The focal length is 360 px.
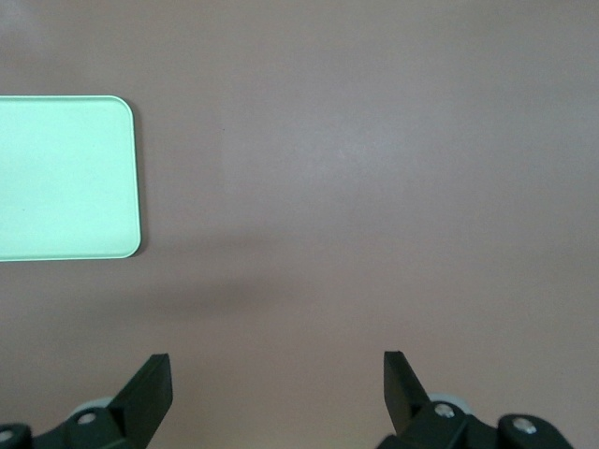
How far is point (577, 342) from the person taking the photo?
2.195 ft

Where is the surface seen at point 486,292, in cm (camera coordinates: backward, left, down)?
(-65.0, -33.3, 12.0)

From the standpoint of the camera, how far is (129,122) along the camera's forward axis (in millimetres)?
587

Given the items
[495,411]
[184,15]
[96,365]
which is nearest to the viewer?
[184,15]

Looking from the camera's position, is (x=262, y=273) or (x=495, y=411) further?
(x=495, y=411)

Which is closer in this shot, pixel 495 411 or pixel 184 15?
pixel 184 15

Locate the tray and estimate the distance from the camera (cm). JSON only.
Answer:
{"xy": [65, 178], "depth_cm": 59.3}

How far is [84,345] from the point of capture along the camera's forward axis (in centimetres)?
62.8

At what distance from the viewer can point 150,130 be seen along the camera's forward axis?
0.594 meters

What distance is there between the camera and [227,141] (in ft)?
1.974

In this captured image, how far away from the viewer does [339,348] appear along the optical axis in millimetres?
649

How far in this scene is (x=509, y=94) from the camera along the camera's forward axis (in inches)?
24.15

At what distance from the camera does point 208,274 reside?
0.624 m

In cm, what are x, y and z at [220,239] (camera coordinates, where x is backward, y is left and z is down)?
(-61.9, 13.9, 2.4)

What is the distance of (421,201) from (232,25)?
42.9 centimetres

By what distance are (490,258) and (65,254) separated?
0.737 meters

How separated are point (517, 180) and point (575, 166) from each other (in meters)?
0.107

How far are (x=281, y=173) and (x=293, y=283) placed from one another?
0.629 ft
